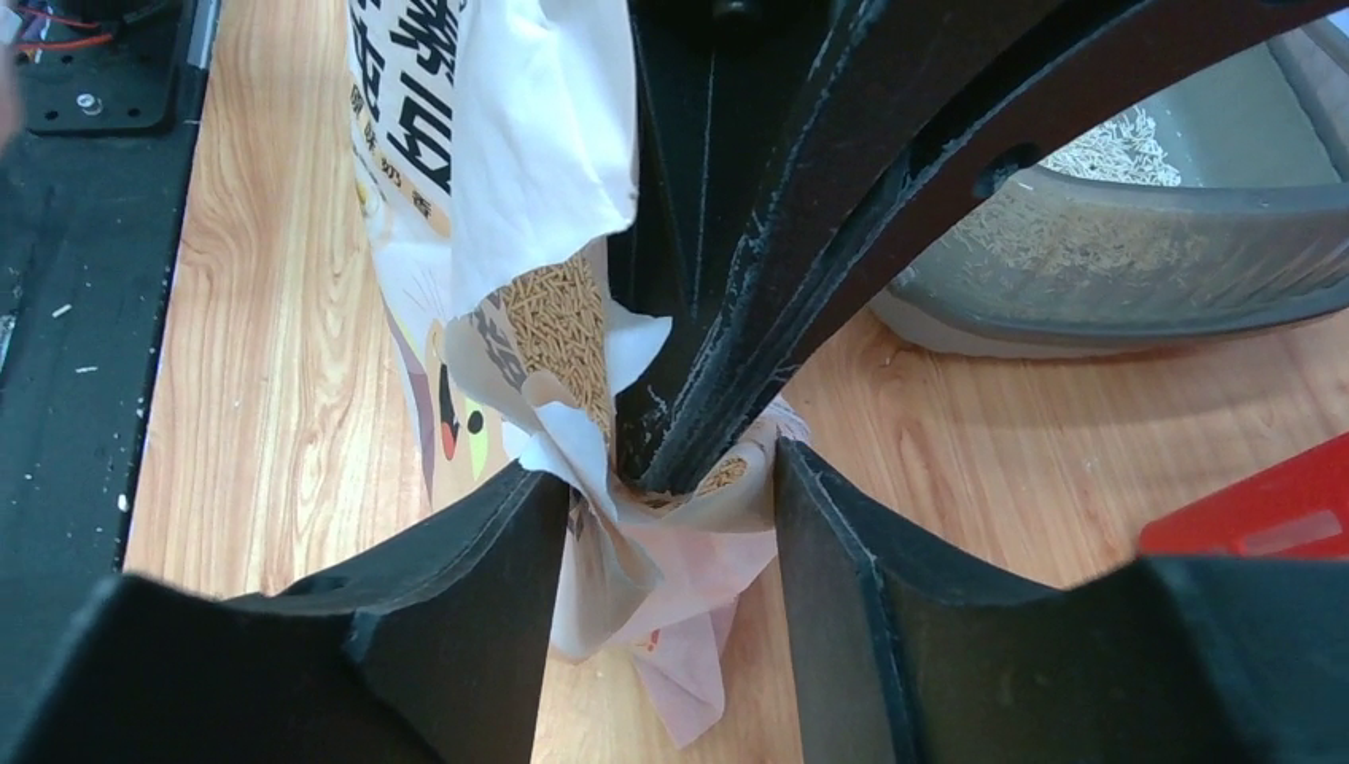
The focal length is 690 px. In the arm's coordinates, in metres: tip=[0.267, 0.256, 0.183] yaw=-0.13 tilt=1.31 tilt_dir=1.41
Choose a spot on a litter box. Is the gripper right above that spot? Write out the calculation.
Litter box: at (1114, 239)
Where the gripper would land: (640, 460)
Gap right in the image ≈ 0.180 m
Gap up in the image ≈ 0.108 m
Image right, in the arm's axes = (cos(yaw), sin(yaw)) = (cos(-0.13), sin(-0.13)) = (0.992, -0.130)
Image up, in the arm's axes = (-sin(yaw), cos(yaw)) = (0.130, 0.992)
Move = gap right × image right + gap up × image up = 0.180 × (0.992, -0.130) + 0.108 × (0.130, 0.992) = (0.193, 0.084) m
Target = tip + move = (0.267, 0.256) + (0.193, 0.084) = (0.460, 0.340) m
Length of the move = √(0.193² + 0.084²) = 0.210 m
Lined up (within 0.02 m)? 0.210 ≥ 0.02, so no
